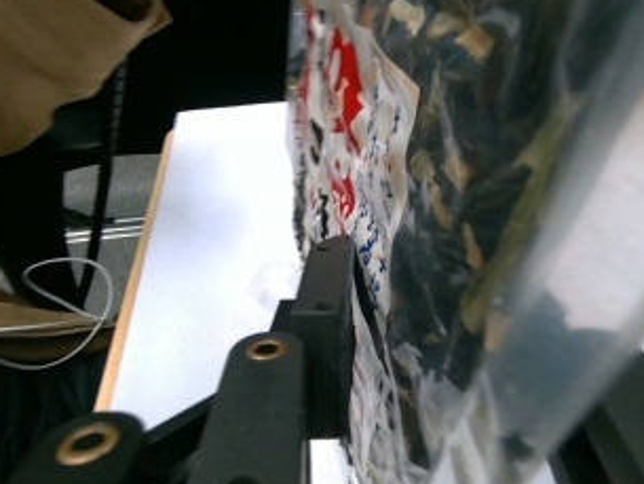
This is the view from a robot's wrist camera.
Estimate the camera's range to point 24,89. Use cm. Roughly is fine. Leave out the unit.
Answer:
31
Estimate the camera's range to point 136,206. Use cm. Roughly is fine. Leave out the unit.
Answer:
147
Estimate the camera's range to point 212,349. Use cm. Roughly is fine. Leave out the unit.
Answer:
28
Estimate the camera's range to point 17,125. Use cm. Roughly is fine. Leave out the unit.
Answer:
33
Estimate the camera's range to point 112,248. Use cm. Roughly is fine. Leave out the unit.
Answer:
133
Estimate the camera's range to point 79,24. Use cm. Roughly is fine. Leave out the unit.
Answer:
28
